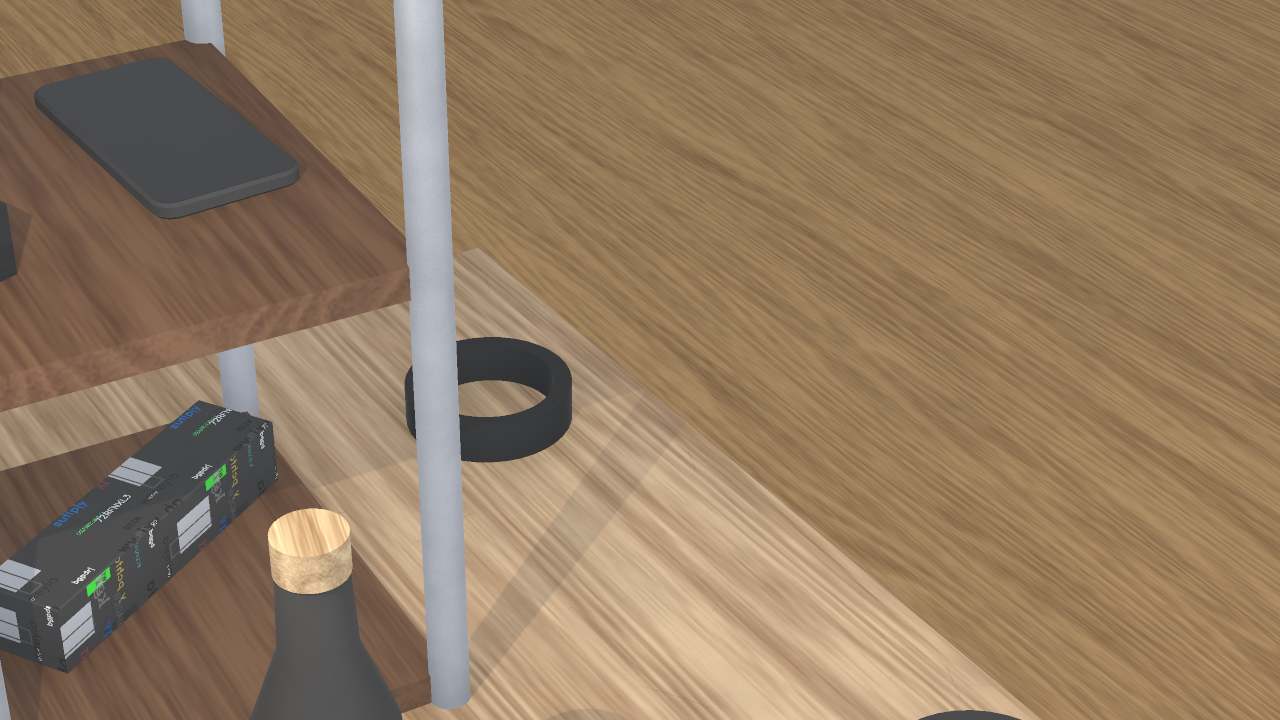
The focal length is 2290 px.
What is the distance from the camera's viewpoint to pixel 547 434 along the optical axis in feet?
4.249

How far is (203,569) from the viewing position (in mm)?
1174

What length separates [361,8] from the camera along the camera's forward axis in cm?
346.8

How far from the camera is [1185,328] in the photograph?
106.07 inches

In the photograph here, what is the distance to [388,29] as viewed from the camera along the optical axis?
133.99 inches

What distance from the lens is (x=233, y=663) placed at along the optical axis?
1111 mm

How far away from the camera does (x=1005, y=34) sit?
340.7cm

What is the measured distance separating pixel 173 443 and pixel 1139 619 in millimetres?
1279

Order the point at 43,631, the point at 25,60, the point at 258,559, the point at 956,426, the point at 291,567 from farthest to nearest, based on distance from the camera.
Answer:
the point at 25,60 > the point at 956,426 > the point at 258,559 > the point at 43,631 > the point at 291,567

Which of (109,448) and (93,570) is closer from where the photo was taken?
(93,570)

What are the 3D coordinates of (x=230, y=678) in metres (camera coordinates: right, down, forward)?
(-0.197, 0.153, 1.102)

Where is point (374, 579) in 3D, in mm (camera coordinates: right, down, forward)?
(-136, 112, 1168)

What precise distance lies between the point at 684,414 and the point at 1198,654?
2.081 feet

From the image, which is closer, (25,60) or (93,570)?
(93,570)

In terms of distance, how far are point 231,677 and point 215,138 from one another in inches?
10.19

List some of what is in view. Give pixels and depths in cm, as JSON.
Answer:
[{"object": "phone", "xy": [166, 137], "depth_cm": 106.8}]

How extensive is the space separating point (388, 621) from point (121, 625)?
0.132 m

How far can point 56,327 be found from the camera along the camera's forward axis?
3.080 ft
